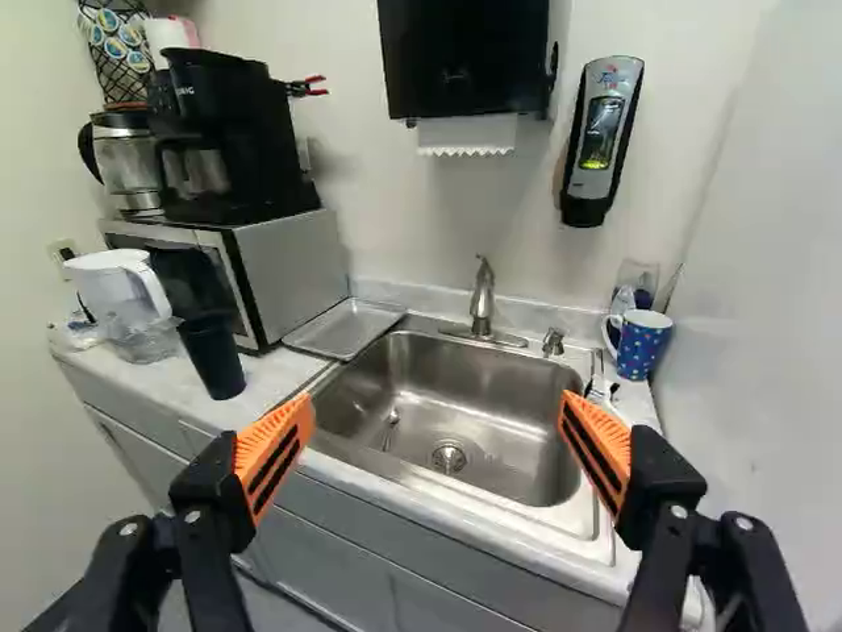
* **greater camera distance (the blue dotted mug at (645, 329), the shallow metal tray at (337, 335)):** shallow metal tray
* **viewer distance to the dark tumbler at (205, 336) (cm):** 57.9
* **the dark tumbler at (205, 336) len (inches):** 6.8
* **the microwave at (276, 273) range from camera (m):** 0.776
